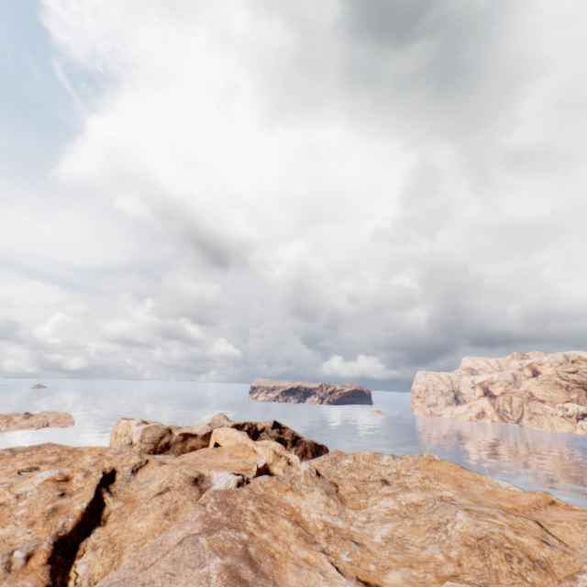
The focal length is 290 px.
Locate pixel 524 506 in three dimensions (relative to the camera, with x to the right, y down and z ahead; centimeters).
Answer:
(2272, 2100, 2891)

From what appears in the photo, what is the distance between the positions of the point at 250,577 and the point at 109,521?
18256 millimetres

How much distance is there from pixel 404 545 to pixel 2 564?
26.7 m

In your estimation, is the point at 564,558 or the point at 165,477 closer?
the point at 564,558

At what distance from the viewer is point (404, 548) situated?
21297 mm

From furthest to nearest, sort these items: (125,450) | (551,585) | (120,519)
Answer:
(125,450)
(120,519)
(551,585)

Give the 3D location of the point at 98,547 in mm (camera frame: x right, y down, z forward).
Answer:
(-15056, 19590, 22672)

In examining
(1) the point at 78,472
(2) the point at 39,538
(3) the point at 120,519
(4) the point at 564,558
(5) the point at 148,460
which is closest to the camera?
(4) the point at 564,558

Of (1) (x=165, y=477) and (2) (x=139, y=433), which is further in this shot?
(2) (x=139, y=433)

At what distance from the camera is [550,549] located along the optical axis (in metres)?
18.6

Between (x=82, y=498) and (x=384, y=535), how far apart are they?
1048 inches

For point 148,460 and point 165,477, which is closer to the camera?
point 165,477

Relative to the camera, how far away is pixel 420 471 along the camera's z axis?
113 feet

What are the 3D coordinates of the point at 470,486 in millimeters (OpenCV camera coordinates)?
(19382, 21194, 32219)

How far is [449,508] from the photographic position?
2495 centimetres

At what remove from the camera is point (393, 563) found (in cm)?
1970

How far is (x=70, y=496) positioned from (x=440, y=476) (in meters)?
38.0

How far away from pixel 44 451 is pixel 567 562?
67749 millimetres

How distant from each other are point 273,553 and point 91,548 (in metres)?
15.0

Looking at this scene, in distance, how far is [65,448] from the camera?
2080 inches

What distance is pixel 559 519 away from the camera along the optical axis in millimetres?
25062

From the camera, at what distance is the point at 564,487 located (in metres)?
66.8

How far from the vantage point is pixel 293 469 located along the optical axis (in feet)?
106
